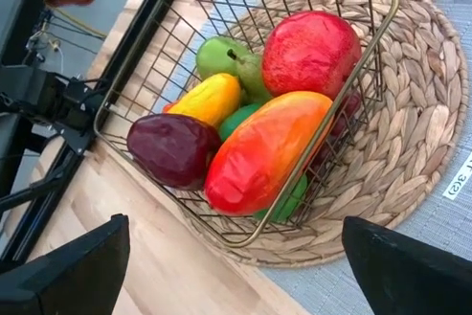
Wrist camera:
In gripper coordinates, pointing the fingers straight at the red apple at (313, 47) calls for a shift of 0.069 m right and 0.065 m up.
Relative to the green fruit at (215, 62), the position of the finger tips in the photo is lower.
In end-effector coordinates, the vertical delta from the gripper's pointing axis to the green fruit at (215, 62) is 0.052 m up.
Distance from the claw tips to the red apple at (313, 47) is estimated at 0.192 m.
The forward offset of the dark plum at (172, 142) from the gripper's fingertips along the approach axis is 0.162 m.
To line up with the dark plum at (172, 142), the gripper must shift left.
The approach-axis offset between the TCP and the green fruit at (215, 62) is 0.293 m.
